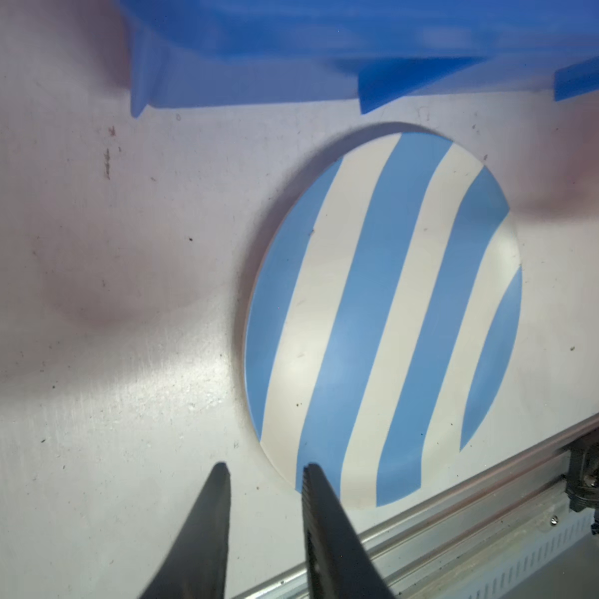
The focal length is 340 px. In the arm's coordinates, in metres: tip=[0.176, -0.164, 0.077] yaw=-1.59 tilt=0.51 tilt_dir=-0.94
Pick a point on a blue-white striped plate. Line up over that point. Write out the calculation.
Blue-white striped plate: pixel (385, 317)
Going straight down, the gripper lands at: (200, 387)
Offset right in the image ≈ 0.104 m
Offset up in the image ≈ 0.023 m
Image right, in the arm's axes = (cos(yaw), sin(yaw)) = (cos(-1.59), sin(-1.59)) = (-0.019, -1.000)
Image up, in the arm's axes = (-sin(yaw), cos(yaw)) = (1.000, -0.019)
Move = offset right * image right + offset up * image up = 0.104 * (-0.019, -1.000) + 0.023 * (1.000, -0.019) = (0.021, -0.104) m
Target = tip + move = (0.176, -0.164) + (0.021, -0.104) = (0.197, -0.268) m
Distance to move = sqrt(0.021^2 + (-0.104)^2) = 0.106 m
Lined up before the move (within 0.02 m)? 0.106 >= 0.02, so no
